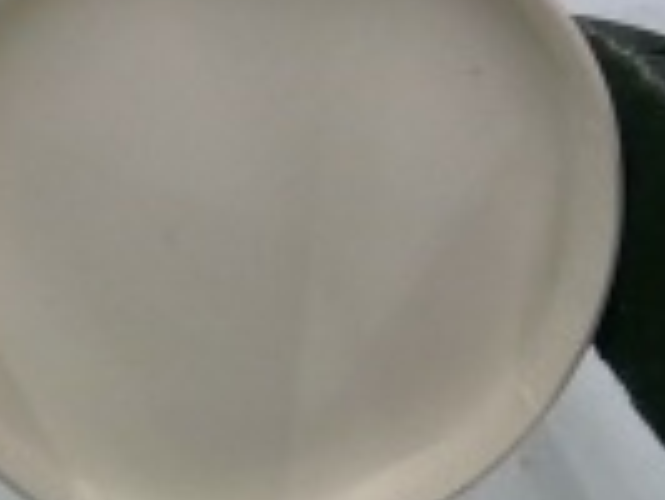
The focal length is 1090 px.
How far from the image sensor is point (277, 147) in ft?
0.28

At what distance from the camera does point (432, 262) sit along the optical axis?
0.301 ft

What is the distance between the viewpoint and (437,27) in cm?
8.5

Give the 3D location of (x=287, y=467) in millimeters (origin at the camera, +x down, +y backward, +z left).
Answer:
(19, -95, 4)

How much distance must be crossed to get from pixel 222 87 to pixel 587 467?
209 millimetres

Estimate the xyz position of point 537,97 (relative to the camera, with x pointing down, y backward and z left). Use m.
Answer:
(-0.012, -0.090, -0.016)

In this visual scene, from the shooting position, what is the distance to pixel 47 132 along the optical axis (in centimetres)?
8.0

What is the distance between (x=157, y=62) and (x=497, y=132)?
28 millimetres

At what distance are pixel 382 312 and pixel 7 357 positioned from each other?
0.03 metres

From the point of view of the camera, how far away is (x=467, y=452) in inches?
3.85

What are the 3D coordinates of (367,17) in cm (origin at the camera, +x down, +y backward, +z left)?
(-1.8, -8.3, -0.2)

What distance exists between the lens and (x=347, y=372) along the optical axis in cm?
9.4

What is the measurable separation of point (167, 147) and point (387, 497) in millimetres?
37

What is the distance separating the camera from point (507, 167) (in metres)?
0.09

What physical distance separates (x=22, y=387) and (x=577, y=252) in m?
0.05

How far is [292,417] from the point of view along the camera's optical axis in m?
0.09

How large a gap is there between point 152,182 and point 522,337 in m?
0.03

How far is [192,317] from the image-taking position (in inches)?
3.49
